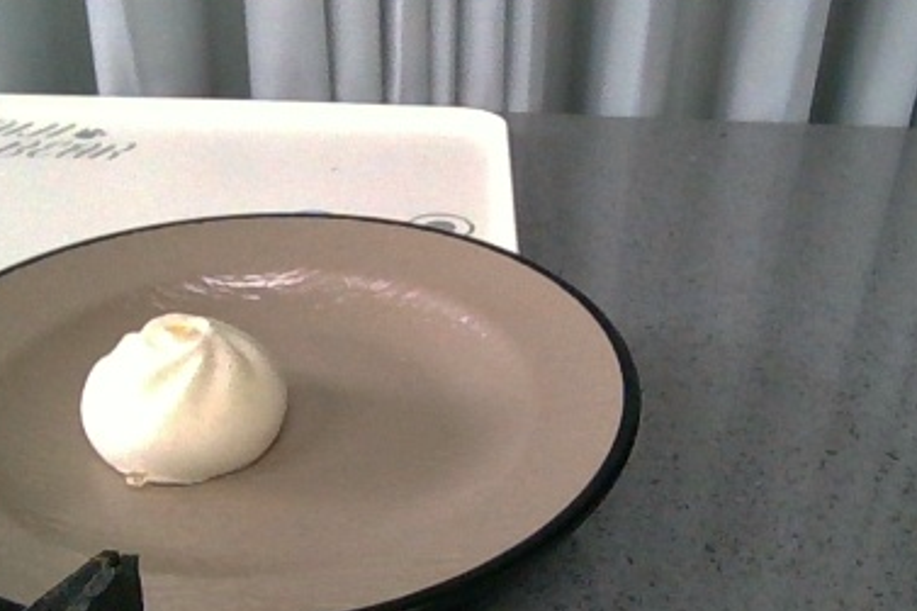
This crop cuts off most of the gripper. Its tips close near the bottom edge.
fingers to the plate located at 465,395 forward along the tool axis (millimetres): 197
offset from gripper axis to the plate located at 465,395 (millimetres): right: 1, then down: 100
